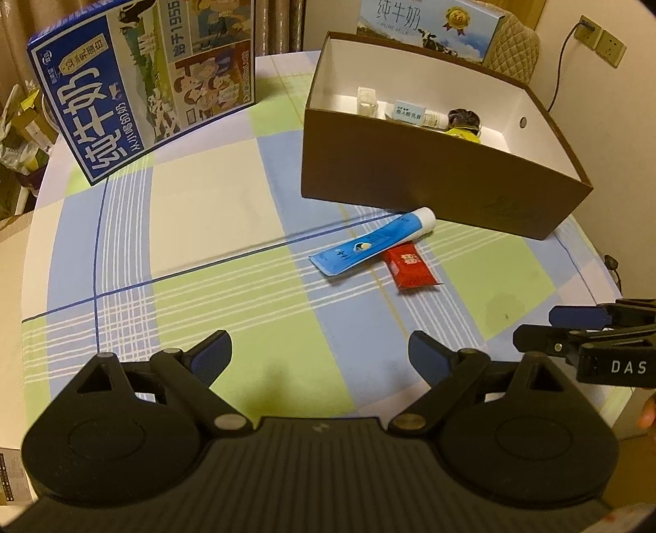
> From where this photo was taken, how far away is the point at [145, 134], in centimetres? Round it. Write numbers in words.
Thirty-five centimetres.
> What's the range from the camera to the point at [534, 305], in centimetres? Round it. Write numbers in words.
Thirty-one centimetres.
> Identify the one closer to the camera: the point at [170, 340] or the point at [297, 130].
The point at [170, 340].
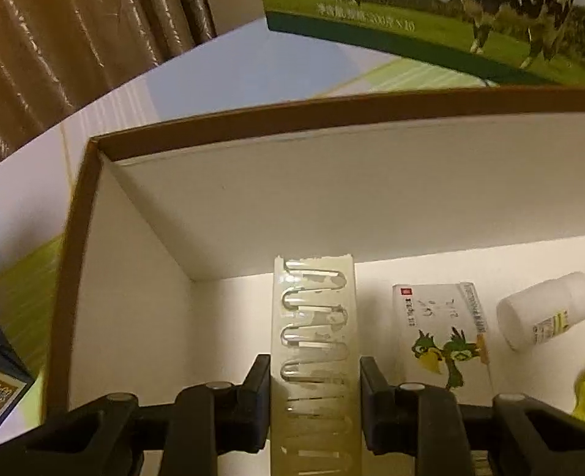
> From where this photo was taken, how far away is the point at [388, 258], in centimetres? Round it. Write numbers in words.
Twenty-four centimetres.
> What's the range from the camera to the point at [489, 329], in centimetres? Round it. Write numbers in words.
Twenty-two centimetres.
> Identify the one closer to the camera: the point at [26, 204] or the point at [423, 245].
The point at [423, 245].
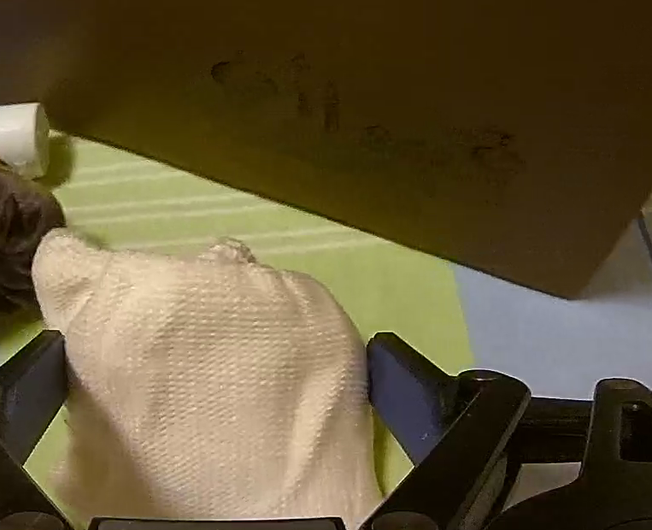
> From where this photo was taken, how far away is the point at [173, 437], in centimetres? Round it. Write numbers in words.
Twelve centimetres.
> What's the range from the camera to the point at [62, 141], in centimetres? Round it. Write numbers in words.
Twenty-four centimetres.
